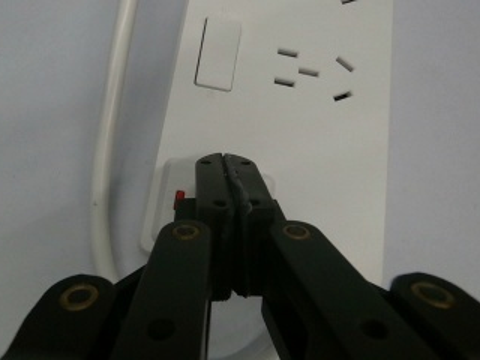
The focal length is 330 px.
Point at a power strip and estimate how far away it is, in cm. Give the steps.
Pixel: (303, 113)
Endpoints: (162, 131), (387, 141)
Apparent span = sqrt((387 - 162)^2 + (141 - 131)^2) = 225 px
Physical span: about 8.5 cm
Depth = focal length * physical span / apparent span = 330 * 8.5 / 225 = 12.5 cm
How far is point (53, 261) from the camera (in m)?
0.126
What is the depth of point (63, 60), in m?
0.143
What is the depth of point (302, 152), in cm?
11.9
